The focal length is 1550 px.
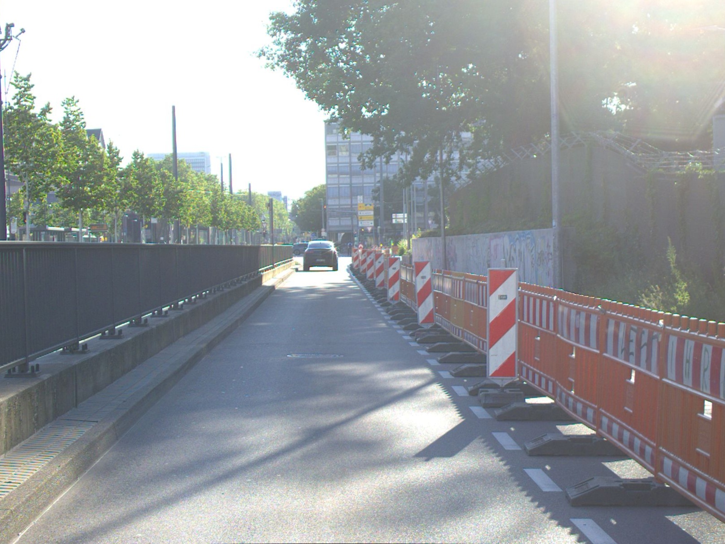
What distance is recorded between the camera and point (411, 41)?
49641 millimetres

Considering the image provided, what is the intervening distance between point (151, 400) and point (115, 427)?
197 cm

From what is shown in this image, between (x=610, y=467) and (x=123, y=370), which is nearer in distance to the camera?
(x=610, y=467)

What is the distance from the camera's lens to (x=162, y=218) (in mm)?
77663

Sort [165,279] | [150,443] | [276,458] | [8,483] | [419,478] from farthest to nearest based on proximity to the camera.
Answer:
[165,279], [150,443], [276,458], [419,478], [8,483]

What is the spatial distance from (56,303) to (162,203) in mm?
65320

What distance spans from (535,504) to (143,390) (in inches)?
247

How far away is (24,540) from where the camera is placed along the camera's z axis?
26.0 feet

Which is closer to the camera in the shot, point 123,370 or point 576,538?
point 576,538

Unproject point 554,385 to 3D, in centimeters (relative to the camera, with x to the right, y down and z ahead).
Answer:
(178, 104, 1445)

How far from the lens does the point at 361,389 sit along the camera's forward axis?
1657cm

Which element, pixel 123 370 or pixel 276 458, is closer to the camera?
pixel 276 458

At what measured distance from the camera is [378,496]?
968cm

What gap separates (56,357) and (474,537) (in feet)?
17.0

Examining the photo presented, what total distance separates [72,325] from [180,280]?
30.7ft

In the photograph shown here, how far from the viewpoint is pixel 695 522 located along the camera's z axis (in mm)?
8791

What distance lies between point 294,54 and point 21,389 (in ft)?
177

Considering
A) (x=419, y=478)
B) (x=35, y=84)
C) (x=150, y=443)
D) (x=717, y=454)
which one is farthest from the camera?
(x=35, y=84)

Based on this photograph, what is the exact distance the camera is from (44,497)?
28.3 feet

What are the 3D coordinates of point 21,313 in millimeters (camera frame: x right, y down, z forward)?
(-2452, 301, 11133)

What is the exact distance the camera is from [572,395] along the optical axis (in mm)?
13217

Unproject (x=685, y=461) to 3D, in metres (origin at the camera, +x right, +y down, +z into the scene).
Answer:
(1.83, 1.07, 8.83)

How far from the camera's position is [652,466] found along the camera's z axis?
981cm
